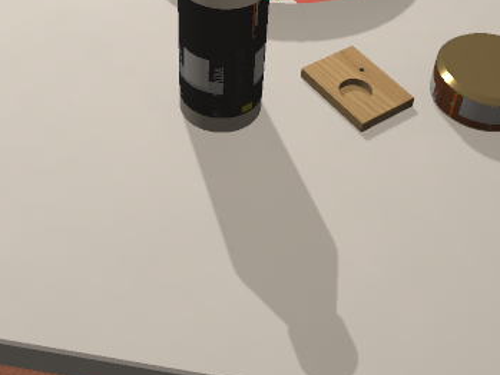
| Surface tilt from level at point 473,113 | 90° |
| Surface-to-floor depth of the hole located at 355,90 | 7 mm |
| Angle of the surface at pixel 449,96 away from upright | 1° |
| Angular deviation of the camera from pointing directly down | 41° |
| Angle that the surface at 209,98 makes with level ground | 90° |
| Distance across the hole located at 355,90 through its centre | 27 mm |
